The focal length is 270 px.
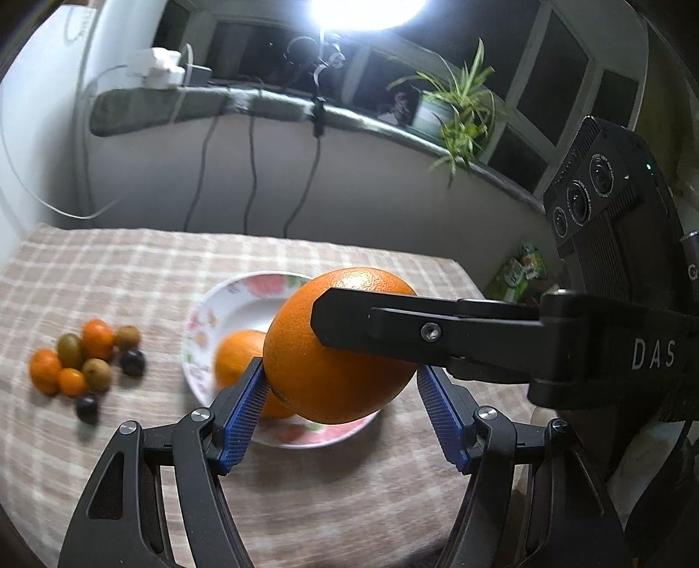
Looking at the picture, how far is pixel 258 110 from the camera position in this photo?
351mm

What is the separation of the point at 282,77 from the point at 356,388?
0.57 metres

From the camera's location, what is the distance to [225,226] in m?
0.48

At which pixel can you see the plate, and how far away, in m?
[196, 323], 0.201 m

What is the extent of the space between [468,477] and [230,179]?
1.788ft

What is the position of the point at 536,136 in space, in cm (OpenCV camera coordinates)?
(123.9, -99.5, 119.0)

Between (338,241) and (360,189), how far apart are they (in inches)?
4.95

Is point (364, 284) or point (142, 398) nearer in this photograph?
point (364, 284)

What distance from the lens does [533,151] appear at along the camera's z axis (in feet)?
4.24

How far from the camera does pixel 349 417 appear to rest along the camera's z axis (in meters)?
0.10

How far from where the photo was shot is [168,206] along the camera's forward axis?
414mm

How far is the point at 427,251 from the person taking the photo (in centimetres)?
66.0

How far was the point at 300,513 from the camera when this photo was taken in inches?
5.50

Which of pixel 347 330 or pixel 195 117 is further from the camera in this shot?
pixel 195 117

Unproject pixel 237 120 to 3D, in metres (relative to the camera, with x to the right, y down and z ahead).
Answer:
(-0.175, -0.278, 0.353)

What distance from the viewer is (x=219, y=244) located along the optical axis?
0.33 meters

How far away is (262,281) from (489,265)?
2.434 feet

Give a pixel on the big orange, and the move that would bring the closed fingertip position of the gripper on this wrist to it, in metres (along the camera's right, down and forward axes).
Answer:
[305, 385], offset (-0.014, 0.001, -0.035)

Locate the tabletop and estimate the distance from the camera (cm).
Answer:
(305, 502), 14.7 cm

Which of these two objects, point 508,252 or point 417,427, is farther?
point 508,252

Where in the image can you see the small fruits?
(70, 350)
